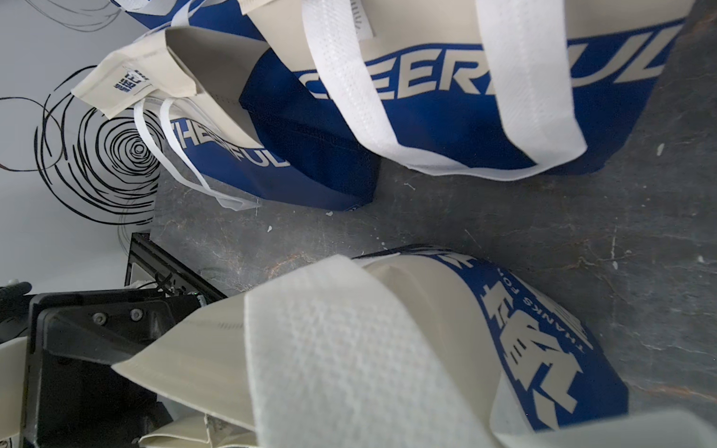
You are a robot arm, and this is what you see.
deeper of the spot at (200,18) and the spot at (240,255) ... spot at (240,255)
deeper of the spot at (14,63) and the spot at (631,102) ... spot at (14,63)
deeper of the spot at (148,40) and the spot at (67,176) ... spot at (67,176)
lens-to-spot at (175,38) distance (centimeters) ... 17
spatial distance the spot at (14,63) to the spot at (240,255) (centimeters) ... 48
